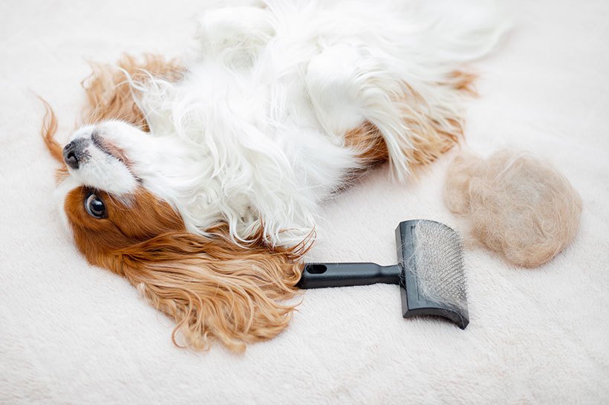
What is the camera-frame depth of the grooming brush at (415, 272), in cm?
82.9
